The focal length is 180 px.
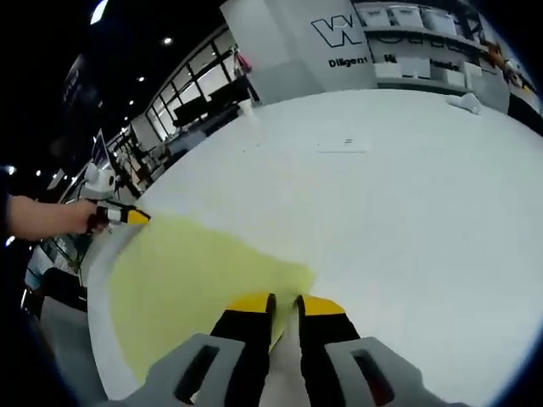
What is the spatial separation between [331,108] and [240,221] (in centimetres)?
44.7

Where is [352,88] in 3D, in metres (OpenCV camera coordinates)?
(0.914, -1.607, 1.793)

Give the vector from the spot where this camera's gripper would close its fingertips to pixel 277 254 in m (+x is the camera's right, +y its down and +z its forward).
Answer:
(-0.016, -0.018, 0.028)

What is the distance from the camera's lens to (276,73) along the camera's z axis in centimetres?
88.9

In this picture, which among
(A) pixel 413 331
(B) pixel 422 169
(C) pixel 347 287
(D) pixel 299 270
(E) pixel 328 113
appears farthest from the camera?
(E) pixel 328 113

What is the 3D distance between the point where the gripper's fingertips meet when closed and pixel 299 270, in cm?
1.3

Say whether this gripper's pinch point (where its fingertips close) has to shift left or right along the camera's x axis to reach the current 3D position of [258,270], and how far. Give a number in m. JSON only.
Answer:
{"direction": "left", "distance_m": 0.032}

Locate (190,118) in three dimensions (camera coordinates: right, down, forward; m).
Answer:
(-1.447, -1.492, 2.293)

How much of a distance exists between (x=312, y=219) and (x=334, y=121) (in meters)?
0.287

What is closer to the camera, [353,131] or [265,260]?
[265,260]

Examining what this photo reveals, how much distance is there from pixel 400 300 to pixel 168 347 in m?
0.201

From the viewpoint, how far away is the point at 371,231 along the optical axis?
0.458 ft

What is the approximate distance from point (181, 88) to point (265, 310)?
5.492m

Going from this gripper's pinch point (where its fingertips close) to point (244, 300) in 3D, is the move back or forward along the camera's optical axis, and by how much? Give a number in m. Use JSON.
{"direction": "back", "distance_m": 0.037}

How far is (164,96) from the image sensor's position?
3776 mm

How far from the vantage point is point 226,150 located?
452mm

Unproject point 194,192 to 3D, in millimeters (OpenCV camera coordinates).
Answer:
(-174, -41, 327)

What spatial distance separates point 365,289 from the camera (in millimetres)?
108

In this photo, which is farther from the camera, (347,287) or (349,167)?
(349,167)

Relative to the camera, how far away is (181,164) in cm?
58.1

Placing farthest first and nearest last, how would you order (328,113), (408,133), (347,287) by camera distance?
1. (328,113)
2. (408,133)
3. (347,287)

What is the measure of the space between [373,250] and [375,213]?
0.132 ft

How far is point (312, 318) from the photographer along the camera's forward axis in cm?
7.6

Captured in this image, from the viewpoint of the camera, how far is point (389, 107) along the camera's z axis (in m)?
0.345

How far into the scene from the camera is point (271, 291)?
0.130m

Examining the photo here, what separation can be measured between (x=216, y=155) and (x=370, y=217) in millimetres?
427
